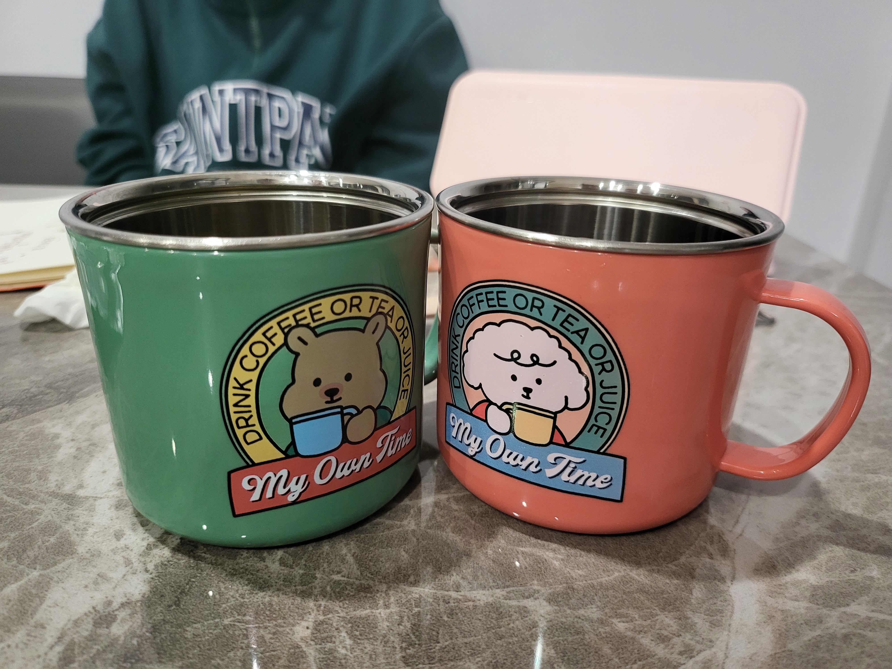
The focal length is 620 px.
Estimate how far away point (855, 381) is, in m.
0.150
